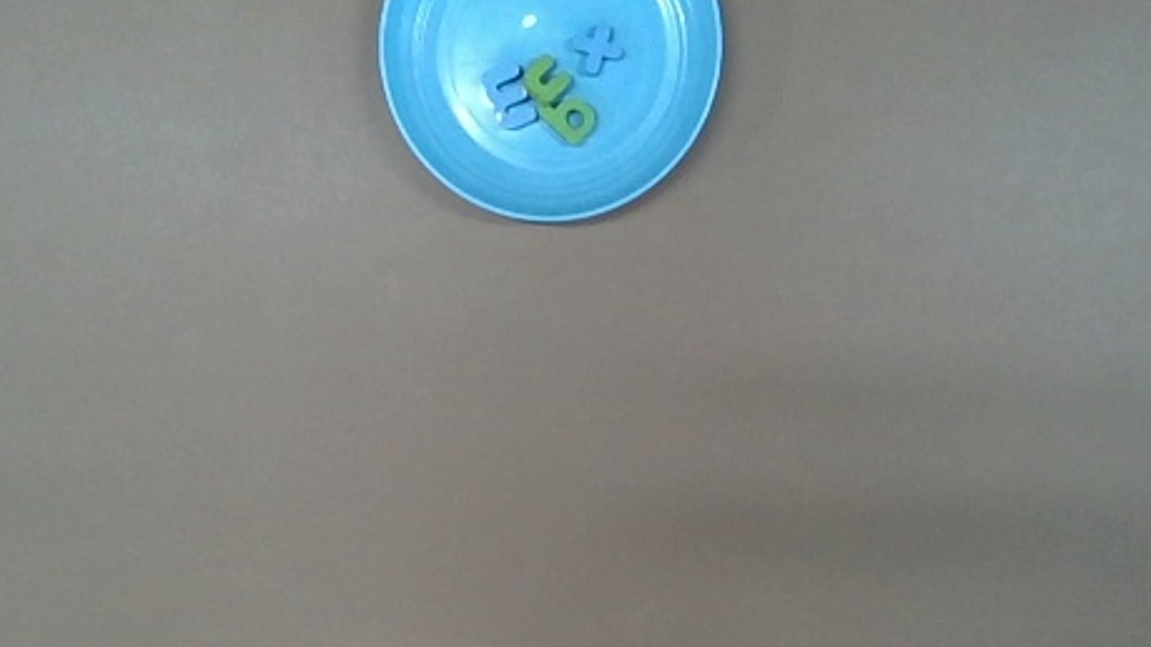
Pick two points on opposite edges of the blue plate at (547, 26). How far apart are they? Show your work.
True size ≈ 19.8 cm
Opposite edges: (382, 43), (720, 43)
Size in the image = 720 - 382 = 338 px
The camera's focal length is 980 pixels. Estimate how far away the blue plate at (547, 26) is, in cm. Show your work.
Distance from the camera = focal length × true size / size in the image = 980 × 19.8 / 338 = 57.4 cm
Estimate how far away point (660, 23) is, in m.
0.58
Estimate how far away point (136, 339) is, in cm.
62.0
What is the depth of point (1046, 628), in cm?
63.8
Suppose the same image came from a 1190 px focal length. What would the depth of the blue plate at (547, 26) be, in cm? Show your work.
Distance from the camera = focal length × true size / size in the image = 1190 × 19.8 / 338 = 69.7 cm
